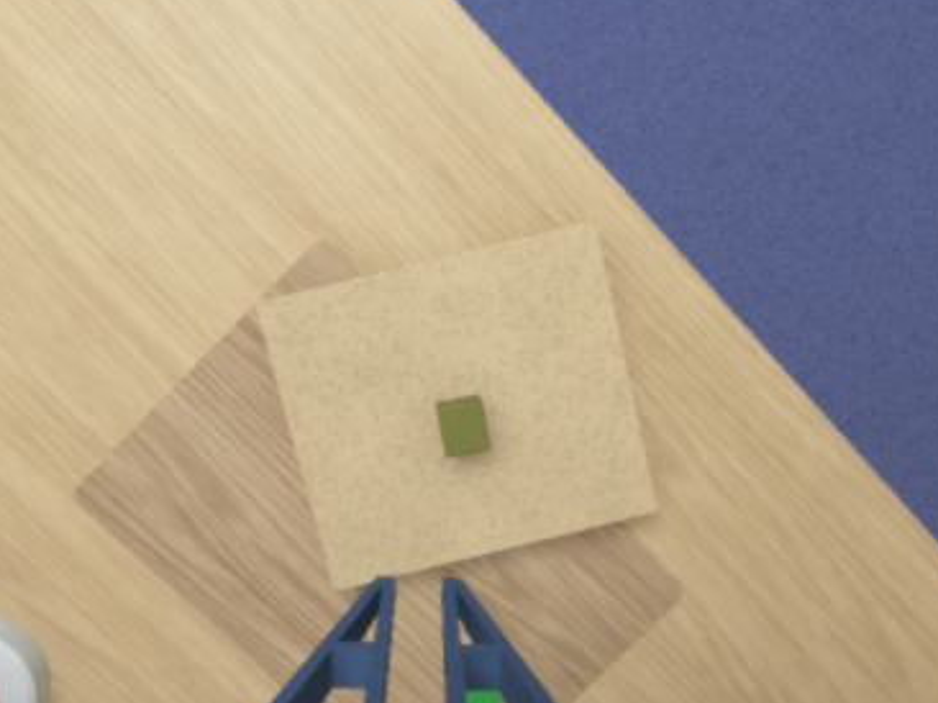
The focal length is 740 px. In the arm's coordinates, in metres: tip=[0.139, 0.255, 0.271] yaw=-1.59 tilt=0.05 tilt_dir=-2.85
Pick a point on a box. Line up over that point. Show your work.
Box: at (447, 347)
Going straight down, the gripper lands at: (418, 353)
Offset right in the picture ≈ 0.017 m
Offset up in the picture ≈ 0.003 m
Picture right, in the arm's axes = (cos(yaw), sin(yaw)) = (cos(-1.59), sin(-1.59)) = (-0.019, -1.000)
Picture up, in the arm's axes = (-sin(yaw), cos(yaw)) = (1.000, -0.019)
Move = offset right · picture right + offset up · picture up = 0.017 · (-0.019, -1.000) + 0.003 · (1.000, -0.019) = (0.003, -0.017) m
Target = tip + move = (0.139, 0.255) + (0.003, -0.017) = (0.142, 0.238) m
Distance to move = √(0.003² + (-0.017)²) = 0.017 m
Lined up before moving (within 0.02 m)? 0.017 < 0.02, so yes
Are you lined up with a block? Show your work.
Block: at (462, 427)
Going straight down, the gripper lands at: (418, 353)
Offset right in the picture ≈ 0.027 m
Offset up in the picture ≈ -0.038 m
Picture right, in the arm's axes = (cos(yaw), sin(yaw)) = (cos(-1.59), sin(-1.59)) = (-0.019, -1.000)
Picture up, in the arm's axes = (-sin(yaw), cos(yaw)) = (1.000, -0.019)
Move = offset right · picture right + offset up · picture up = 0.027 · (-0.019, -1.000) + (-0.038) · (1.000, -0.019) = (-0.039, -0.026) m
Target = tip + move = (0.139, 0.255) + (-0.039, -0.026) = (0.100, 0.229) m
Distance to move = √((-0.039)² + (-0.026)²) = 0.047 m
Lined up (within 0.02 m)? 0.047 ≥ 0.02, so no
